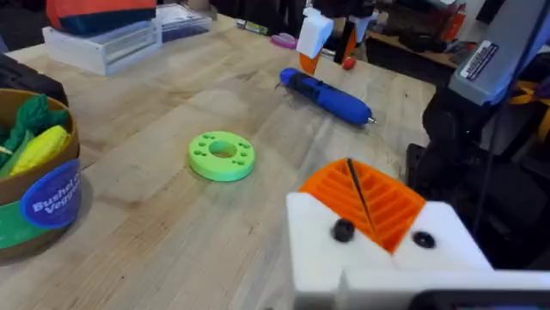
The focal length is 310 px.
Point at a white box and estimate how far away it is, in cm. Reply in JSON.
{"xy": [104, 52], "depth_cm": 52.6}
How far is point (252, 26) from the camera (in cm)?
91.0
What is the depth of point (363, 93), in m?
0.721
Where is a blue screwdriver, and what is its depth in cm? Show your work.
Position in the image: (337, 102)
Endpoints: (280, 74), (376, 121)
Span in pixels = √((376 − 280)² + (121 − 74)²) = 107 px
True span ≈ 21.4 cm
Distance = focal length × true span / span in pixels = 310 × 21.4 / 107 = 62.0 cm
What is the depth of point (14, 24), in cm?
247.0
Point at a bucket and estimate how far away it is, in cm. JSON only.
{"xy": [40, 190], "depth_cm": 24.2}
